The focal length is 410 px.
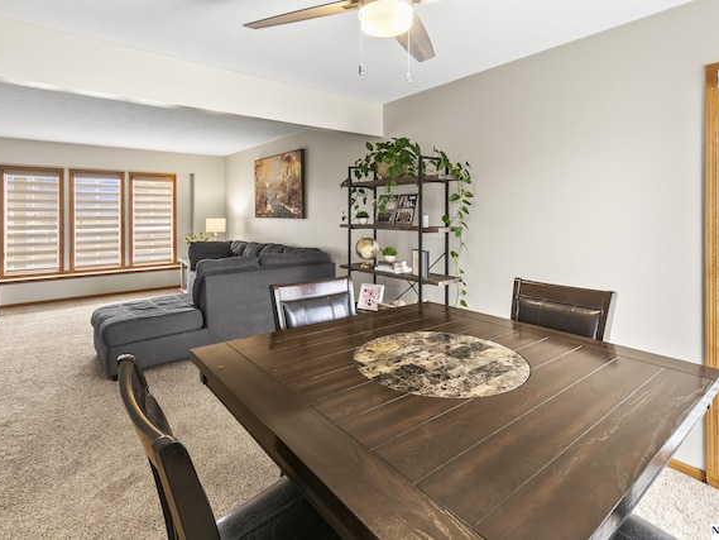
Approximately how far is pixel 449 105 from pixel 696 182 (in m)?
1.87

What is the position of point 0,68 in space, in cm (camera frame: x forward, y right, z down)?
(241, -209, -117)

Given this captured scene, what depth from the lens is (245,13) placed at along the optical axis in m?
2.30

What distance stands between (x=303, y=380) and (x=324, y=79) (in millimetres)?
2841

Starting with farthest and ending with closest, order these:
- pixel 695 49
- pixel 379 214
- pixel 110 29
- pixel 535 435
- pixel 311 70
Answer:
1. pixel 379 214
2. pixel 311 70
3. pixel 110 29
4. pixel 695 49
5. pixel 535 435

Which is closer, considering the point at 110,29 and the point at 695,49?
the point at 695,49

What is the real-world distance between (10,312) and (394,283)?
5437 mm

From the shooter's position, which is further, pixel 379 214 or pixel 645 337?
pixel 379 214

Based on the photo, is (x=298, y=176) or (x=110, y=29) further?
(x=298, y=176)

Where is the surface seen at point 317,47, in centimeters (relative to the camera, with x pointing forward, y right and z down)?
(273, -28, -149)

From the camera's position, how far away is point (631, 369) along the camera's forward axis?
1.31 meters

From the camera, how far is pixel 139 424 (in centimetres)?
71

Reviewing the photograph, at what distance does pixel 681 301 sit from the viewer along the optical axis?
7.08ft

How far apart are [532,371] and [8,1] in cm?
312

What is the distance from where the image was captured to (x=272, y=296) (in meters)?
1.97

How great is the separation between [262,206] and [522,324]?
205 inches

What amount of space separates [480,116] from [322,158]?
2.35m

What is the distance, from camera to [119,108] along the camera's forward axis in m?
4.37

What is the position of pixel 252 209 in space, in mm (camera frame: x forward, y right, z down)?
(6891, -1807, -1023)

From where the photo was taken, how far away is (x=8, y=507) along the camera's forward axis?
1878 millimetres

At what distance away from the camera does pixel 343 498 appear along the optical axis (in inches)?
28.7

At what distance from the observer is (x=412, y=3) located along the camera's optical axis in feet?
5.18

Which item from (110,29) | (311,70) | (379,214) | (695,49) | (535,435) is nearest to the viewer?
(535,435)
